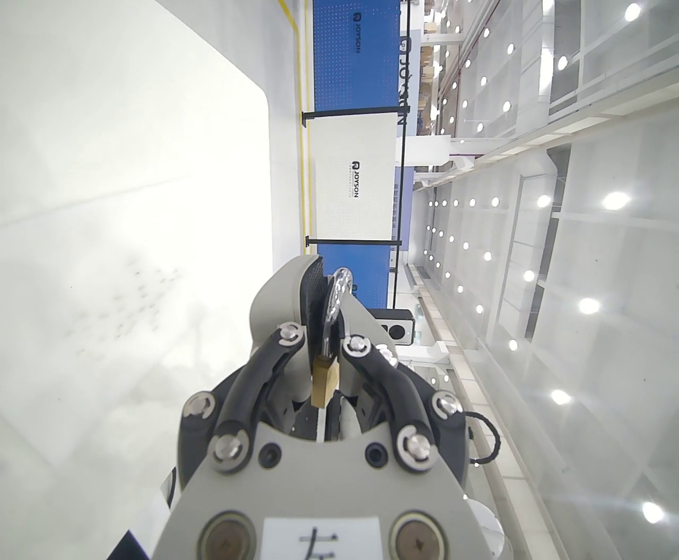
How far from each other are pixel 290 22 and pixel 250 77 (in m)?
1.129

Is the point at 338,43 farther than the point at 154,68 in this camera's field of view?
Yes

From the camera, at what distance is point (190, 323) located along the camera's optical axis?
366 mm

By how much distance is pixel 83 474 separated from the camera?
8.73 inches

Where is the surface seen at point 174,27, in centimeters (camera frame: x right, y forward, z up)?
(-18.6, 27.5, 30.1)

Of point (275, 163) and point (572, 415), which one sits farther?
point (572, 415)

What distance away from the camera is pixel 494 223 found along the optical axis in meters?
9.989

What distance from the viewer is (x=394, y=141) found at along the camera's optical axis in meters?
2.666

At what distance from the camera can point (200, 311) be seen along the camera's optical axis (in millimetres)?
384

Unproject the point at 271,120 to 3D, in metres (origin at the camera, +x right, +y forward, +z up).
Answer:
(-0.494, 2.078, 1.329)

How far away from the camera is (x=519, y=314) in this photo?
8.685m

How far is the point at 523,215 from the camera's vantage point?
29.636 ft

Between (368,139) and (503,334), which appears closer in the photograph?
(368,139)

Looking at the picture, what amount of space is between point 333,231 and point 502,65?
11.444 meters

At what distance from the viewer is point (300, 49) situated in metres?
2.503

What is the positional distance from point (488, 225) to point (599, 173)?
392.9 centimetres

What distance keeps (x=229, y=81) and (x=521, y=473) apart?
36.933ft
